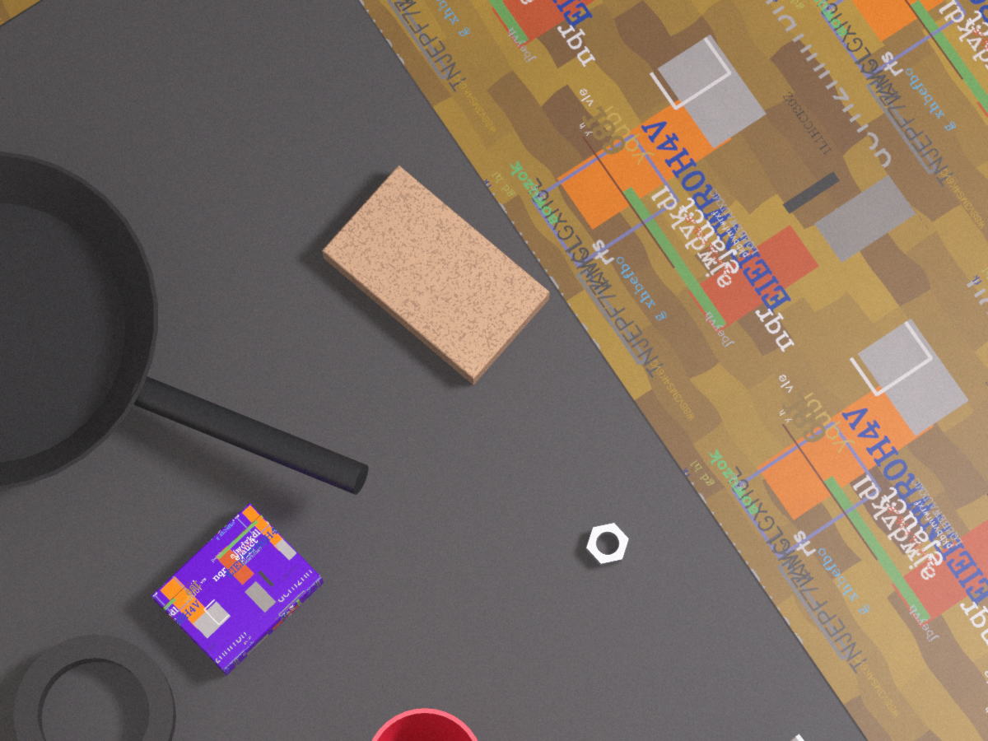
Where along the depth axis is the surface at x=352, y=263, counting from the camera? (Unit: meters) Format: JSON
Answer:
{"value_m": 2.38}
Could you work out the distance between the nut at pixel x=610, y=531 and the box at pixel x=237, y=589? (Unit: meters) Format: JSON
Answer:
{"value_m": 0.26}
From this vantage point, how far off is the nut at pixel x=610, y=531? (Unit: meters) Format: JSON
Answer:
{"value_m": 2.36}
